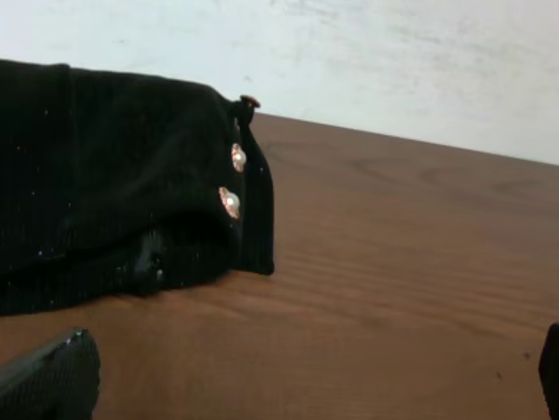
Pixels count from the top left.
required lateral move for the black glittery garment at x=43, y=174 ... left
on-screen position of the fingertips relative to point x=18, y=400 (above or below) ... above
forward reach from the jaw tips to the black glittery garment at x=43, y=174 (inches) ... 8.3
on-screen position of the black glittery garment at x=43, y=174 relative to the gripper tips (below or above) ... above
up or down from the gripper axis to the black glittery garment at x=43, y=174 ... down
